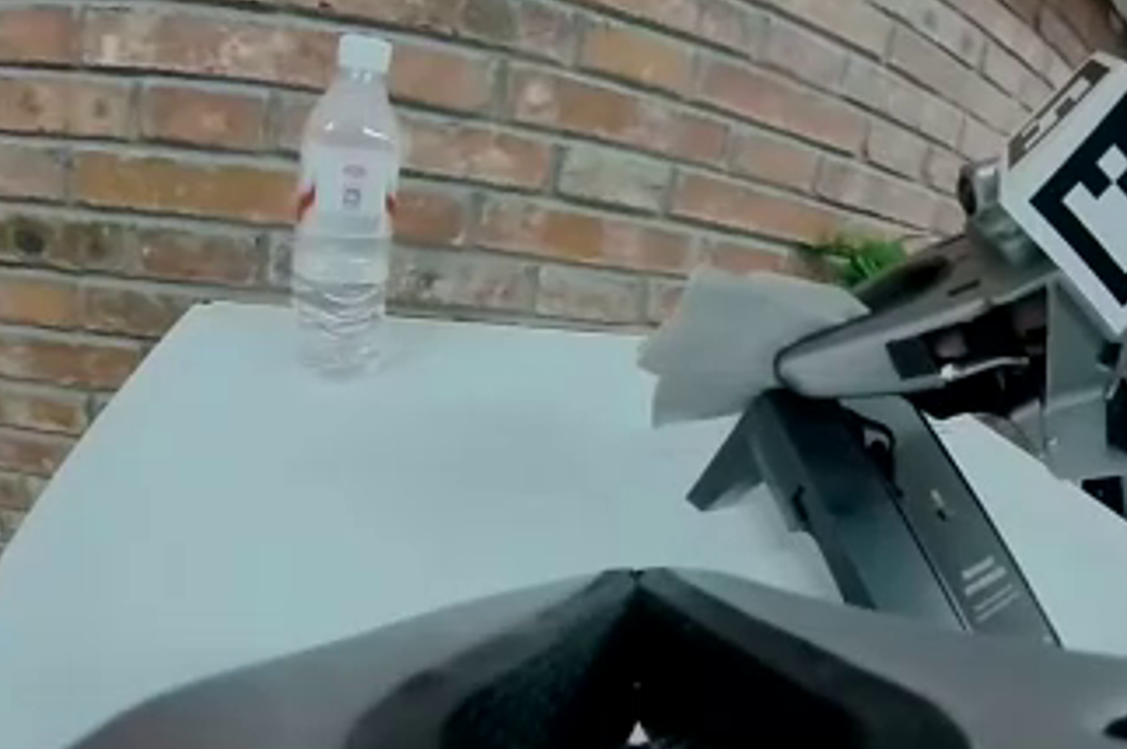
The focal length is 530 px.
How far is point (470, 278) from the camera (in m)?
0.483
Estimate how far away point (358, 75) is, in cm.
28.9
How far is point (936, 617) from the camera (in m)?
0.191
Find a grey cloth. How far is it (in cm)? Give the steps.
Location: (715, 351)
Edges: (690, 282), (776, 384)
Size in pixels = √((776 − 690)² + (384 − 282)²) = 133 px
Physical size ≈ 6.7 cm
Depth = focal length × physical size / size in pixels = 530 × 6.7 / 133 = 26.7 cm
